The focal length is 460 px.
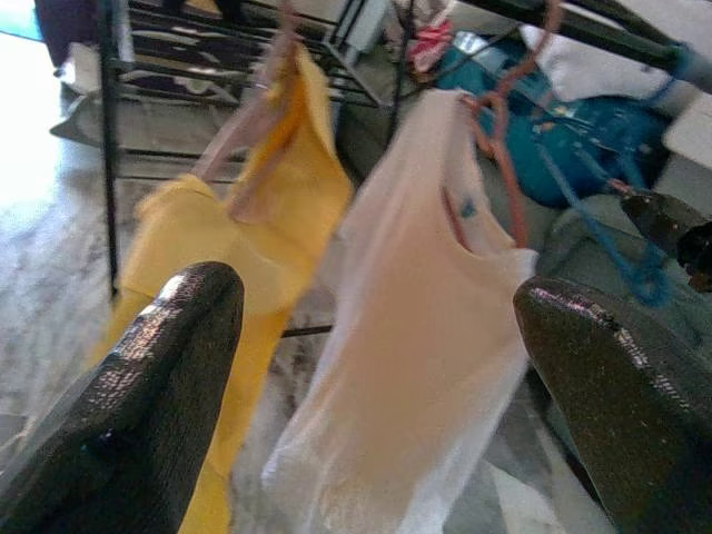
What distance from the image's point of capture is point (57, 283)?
39.54 inches

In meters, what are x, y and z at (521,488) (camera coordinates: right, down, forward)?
(0.357, 0.491, 1.010)

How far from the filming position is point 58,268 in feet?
3.387

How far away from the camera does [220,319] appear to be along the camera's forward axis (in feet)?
0.283

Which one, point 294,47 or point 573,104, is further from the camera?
point 573,104

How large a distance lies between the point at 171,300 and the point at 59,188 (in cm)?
140.6

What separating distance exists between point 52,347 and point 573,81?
1.174 metres

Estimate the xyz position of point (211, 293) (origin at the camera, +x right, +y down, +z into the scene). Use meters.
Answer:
(-0.028, 0.005, 0.084)

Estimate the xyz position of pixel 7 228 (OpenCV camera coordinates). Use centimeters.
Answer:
(-83.4, -9.4, 106.7)

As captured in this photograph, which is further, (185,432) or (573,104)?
(573,104)

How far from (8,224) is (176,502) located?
1.302m

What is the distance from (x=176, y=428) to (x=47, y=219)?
51.51 inches

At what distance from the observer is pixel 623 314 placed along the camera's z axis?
76 mm

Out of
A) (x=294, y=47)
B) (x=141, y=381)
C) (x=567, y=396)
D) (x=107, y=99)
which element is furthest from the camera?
(x=107, y=99)

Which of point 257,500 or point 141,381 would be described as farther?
point 257,500

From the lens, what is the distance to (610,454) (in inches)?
2.92

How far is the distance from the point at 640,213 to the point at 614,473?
28.8 centimetres

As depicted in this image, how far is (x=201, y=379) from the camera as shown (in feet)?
0.258

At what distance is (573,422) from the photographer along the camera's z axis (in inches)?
3.32

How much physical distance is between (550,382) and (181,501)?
72 mm

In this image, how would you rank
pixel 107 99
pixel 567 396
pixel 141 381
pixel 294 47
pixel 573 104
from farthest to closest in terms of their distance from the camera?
pixel 573 104
pixel 107 99
pixel 294 47
pixel 567 396
pixel 141 381

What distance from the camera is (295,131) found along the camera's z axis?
1.279 feet

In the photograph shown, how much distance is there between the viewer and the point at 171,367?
6.5 centimetres
